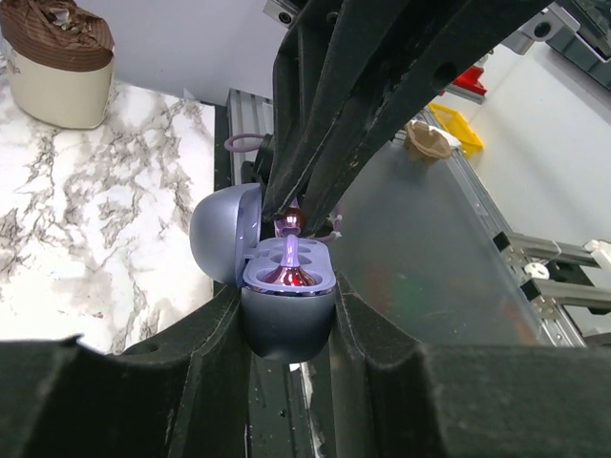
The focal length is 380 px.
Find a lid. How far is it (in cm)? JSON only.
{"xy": [225, 219], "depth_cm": 11.2}
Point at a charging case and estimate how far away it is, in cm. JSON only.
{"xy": [287, 320], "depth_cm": 9.5}
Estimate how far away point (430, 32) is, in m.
0.121
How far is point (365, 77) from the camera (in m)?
0.145
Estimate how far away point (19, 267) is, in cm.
35.2
